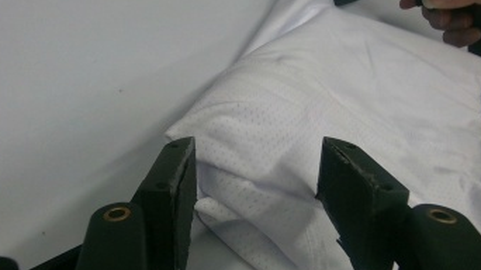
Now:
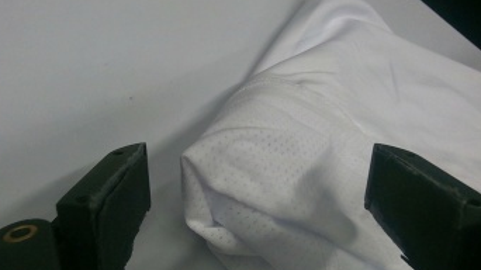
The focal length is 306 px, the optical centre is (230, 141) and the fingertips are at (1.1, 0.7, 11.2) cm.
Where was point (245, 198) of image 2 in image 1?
[224, 165]
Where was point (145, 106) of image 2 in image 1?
[134, 98]
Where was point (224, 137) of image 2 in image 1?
[203, 113]
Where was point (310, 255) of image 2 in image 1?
[290, 214]
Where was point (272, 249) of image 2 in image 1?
[256, 212]
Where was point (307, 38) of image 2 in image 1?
[287, 25]
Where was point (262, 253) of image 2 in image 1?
[247, 217]
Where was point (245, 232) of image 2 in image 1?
[229, 198]
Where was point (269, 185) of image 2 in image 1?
[245, 152]
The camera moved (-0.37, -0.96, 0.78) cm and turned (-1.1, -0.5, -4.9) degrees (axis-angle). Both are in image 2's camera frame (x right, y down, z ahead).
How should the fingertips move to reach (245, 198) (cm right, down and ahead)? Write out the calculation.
Same point in image 1: (224, 165)
Lens distortion: small
With the camera's turn undone = (224, 165) rotated by (1.1, 0.5, 4.9) degrees = (225, 159)
Parallax in y = 159 - 198 = -39 px
Pixels from centre = 159 - 141 = 18 px
Depth = (focal length * move down - pixels from centre * move ahead) / parallax = (306 * (-0.96) - 18 * 0.78) / (-39) = (-293.76 - 14.04) / (-39) = -307.8 / (-39) = 7.9 cm
Right of the camera = (x - centre x) * depth / focal length = (245 - 230) * 7.9 / 306 = 0.4 cm
Down from the camera = (y - centre y) * depth / focal length = (198 - 141) * 7.9 / 306 = 1.5 cm
From the fingertips = (right, down, depth) - fingertips = (0.4, 1.5, 7.9) - (1.1, 0.7, 11.2) = (-0.7, 0.8, -3.3) cm
If I closed now, would that point be between the fingertips? maybe
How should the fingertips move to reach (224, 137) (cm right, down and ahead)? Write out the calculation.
Same point in image 1: (203, 113)
Lens distortion: small
With the camera's turn undone = (203, 113) rotated by (1.1, 0.5, 4.9) degrees = (208, 105)
Parallax in y = 105 - 137 = -32 px
Pixels from centre = 105 - 141 = -36 px
Depth = (focal length * move down - pixels from centre * move ahead) / parallax = (306 * (-0.96) - (-36) * 0.78) / (-32) = (-293.76 - (-28.08)) / (-32) = -265.68 / (-32) = 8.3 cm
Right of the camera = (x - centre x) * depth / focal length = (224 - 230) * 8.3 / 306 = -0.2 cm
Down from the camera = (y - centre y) * depth / focal length = (137 - 141) * 8.3 / 306 = -0.1 cm
From the fingertips = (right, down, depth) - fingertips = (-0.2, -0.1, 8.3) - (1.1, 0.7, 11.2) = (-1.3, -0.8, -2.9) cm
If I closed now, would that point be between the fingertips? maybe
